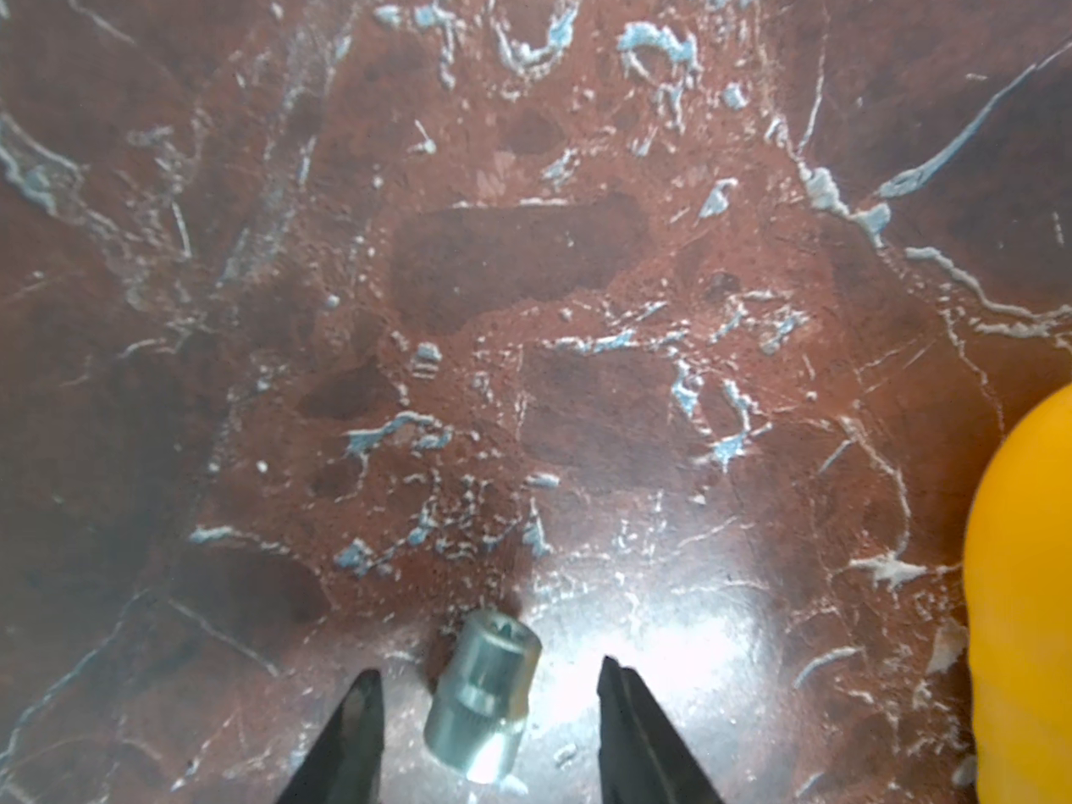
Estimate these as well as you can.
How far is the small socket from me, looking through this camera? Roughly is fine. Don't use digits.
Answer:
Ten centimetres.
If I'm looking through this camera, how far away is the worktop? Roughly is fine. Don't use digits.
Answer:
Eleven centimetres.
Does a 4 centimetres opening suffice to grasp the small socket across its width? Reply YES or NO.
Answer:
YES.
